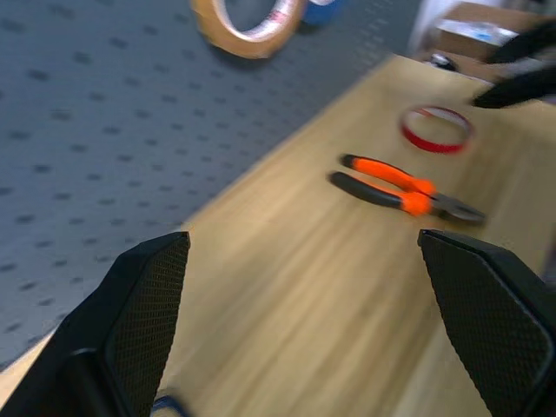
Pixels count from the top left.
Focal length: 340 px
Let me know whether the pliers at pixel (415, 203) is farther from the camera than 50 centimetres. Answer in JSON.
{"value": false}
Report the depth value at the spot at pixel (421, 168). (Unit: centimeters) Answer in JSON.
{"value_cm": 37.8}
Distance from camera: which is greater, the spot at pixel (58, 131) or the spot at pixel (326, 355)? Answer in JSON.
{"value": "spot at pixel (326, 355)"}
